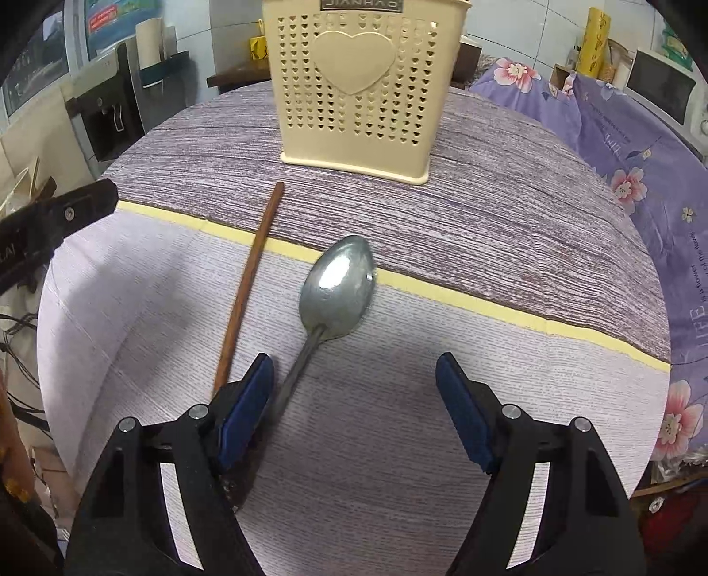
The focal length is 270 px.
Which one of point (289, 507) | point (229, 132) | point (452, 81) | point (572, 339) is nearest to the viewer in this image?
point (289, 507)

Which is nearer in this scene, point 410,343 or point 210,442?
point 210,442

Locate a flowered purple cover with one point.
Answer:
[642,146]

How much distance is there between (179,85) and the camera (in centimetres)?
62.5

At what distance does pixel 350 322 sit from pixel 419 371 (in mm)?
41

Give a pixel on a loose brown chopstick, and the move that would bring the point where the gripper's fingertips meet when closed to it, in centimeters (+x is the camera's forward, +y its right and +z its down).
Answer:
[250, 270], offset (1.8, -6.0, -4.5)

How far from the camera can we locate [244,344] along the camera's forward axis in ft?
0.415

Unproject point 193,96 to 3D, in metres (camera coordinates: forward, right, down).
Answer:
(0.689, -0.595, -0.695)

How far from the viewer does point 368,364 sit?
124mm

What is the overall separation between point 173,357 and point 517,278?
213 mm

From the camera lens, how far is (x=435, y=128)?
17.1 centimetres

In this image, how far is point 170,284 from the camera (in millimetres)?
144

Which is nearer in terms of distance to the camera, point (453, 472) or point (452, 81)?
point (453, 472)

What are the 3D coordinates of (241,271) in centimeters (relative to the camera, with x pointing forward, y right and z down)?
(15.3, -6.8, -0.9)

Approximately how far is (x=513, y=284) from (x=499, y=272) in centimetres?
1.2

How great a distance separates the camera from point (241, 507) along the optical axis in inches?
3.18

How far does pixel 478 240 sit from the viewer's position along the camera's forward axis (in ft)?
0.579

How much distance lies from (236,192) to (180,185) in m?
0.073

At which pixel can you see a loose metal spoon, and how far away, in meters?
(336, 284), 0.125 meters

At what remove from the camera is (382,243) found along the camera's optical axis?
170 mm
